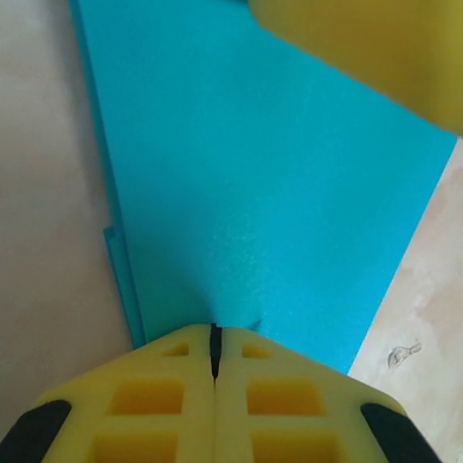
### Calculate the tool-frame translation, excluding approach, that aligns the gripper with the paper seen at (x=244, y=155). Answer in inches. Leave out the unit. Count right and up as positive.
0.2, 1.5

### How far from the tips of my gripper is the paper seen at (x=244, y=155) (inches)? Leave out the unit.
1.6

